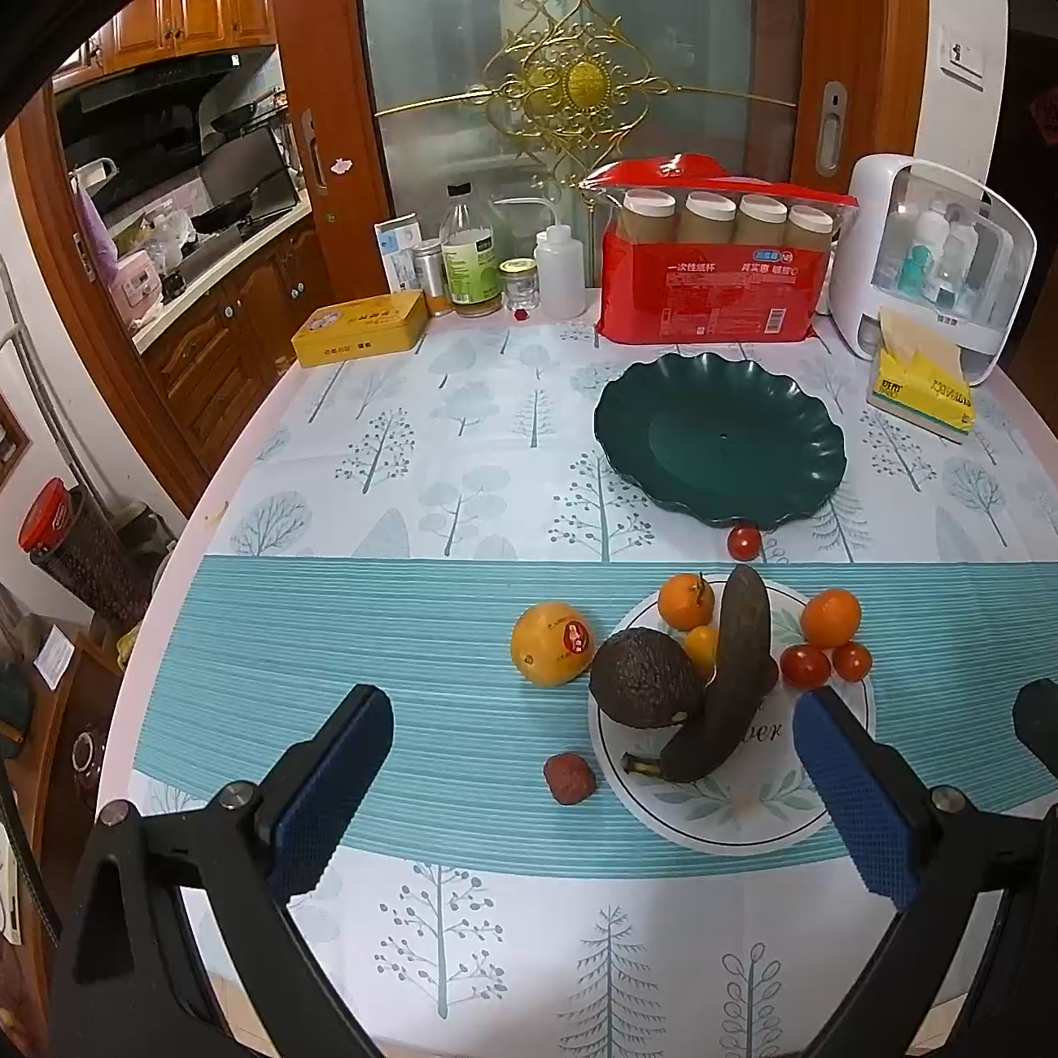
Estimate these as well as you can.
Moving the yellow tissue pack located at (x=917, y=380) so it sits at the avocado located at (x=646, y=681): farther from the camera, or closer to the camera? Closer.
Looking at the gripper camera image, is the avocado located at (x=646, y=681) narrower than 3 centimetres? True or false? False.
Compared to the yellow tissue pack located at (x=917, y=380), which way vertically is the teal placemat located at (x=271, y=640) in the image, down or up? Down.
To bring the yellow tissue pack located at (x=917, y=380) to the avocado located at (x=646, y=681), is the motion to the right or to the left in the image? Left.
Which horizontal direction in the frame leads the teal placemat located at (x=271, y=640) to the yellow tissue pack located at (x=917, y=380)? Right.
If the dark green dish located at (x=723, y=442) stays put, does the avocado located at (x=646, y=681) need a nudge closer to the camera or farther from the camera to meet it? Farther.
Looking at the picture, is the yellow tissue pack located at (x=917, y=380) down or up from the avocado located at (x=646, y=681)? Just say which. Up.
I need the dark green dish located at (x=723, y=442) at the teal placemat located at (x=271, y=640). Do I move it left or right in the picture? Left.
